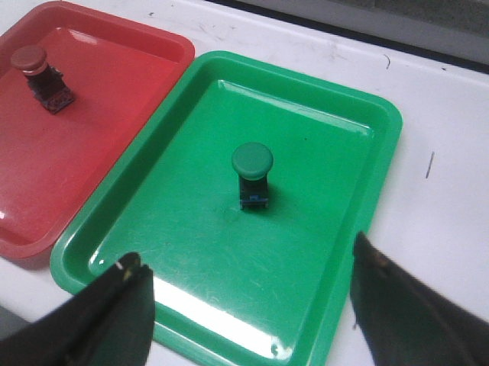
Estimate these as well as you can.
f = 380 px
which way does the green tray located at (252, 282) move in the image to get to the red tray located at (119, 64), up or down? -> Up.
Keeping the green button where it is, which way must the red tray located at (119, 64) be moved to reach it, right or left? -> Right.
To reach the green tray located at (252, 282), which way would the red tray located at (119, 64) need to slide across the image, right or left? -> Right.
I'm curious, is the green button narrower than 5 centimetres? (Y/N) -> Y.
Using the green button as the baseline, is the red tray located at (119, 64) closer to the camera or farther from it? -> Farther.
